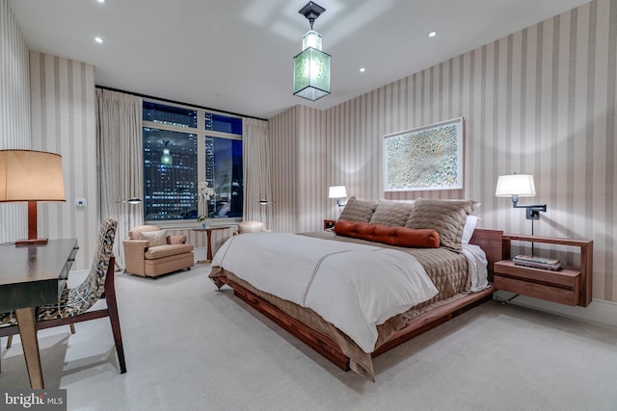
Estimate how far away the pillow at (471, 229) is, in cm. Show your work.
Endpoints: (474, 215), (464, 244)
Physical size: about 35.7 cm
Size in pixels = sqrt((474 - 464)^2 + (244 - 215)^2) = 31 px
Focal length: about 270 px
Depth = focal length * physical size / size in pixels = 270 * 35.7 / 31 = 310.9 cm
